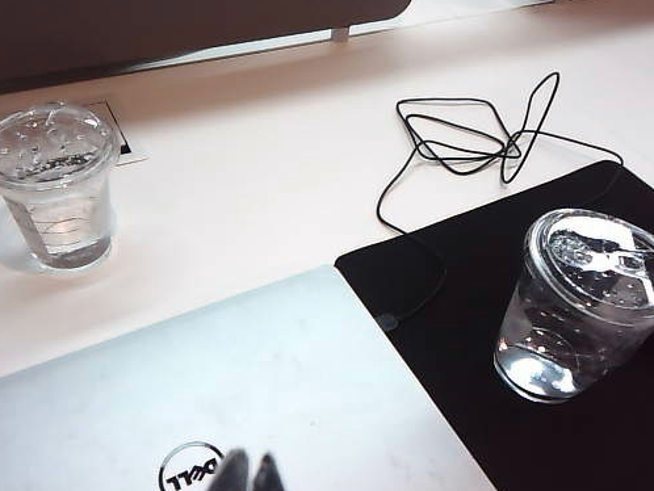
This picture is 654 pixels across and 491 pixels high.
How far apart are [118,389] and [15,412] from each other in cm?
6.2

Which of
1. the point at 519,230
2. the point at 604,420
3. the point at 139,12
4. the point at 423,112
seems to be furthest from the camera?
the point at 423,112

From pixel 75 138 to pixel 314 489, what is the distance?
29.0cm

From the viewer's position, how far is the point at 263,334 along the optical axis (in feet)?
1.425

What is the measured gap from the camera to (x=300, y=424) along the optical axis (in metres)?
0.390

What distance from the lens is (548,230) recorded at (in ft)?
1.257

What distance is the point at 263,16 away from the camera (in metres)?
0.696

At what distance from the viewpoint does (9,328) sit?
434 mm

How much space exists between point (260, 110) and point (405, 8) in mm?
275

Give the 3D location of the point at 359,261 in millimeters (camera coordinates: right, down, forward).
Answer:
(28, 14, 514)

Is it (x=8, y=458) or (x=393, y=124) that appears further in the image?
(x=393, y=124)

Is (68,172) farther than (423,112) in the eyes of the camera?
No

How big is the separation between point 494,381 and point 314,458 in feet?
0.501

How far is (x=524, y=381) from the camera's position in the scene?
43.5cm

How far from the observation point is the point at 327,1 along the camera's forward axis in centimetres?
72.5

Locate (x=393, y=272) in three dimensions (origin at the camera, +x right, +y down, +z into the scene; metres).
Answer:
(0.057, 0.023, 0.510)

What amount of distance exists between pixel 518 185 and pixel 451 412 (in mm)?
287

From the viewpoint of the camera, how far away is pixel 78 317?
0.448 metres

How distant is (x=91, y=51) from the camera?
0.627 meters

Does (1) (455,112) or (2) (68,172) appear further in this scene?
(1) (455,112)

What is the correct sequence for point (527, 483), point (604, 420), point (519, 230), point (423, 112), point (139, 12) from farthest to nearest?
point (423, 112) > point (139, 12) > point (519, 230) > point (604, 420) > point (527, 483)

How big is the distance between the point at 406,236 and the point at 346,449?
0.219 meters

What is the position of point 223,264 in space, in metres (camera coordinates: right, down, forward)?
(-0.087, 0.016, 0.500)
